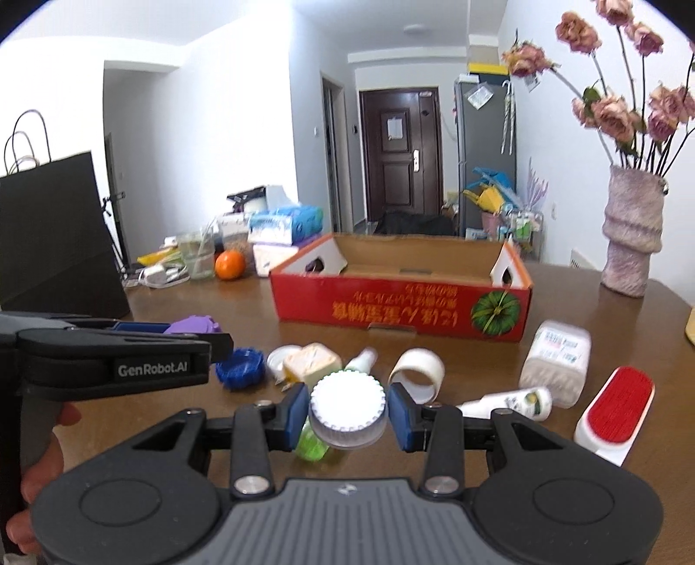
- Range to the green spray bottle at [311, 445]? Answer in a sentence.
- Relative to the camera, the green spray bottle at [311, 445] sits at a depth of 21.3cm.
- depth from camera for the open red cardboard box at [400, 304]
Answer in a sentence.
- The photo places the open red cardboard box at [400, 304] at a depth of 37.2cm.
- What's the depth to the white ribbed cap at [347, 409]? Answer in a sentence.
- The white ribbed cap at [347, 409] appears at a camera distance of 13.1cm.
- Let me know whether pixel [294, 78] is farther from the camera than 400cm.
- No
- Which has more distance from the camera: the blue lid at [240, 370] or pixel [442, 98]? Answer in a sentence.
- As for pixel [442, 98] and the blue lid at [240, 370], the farther away is pixel [442, 98].
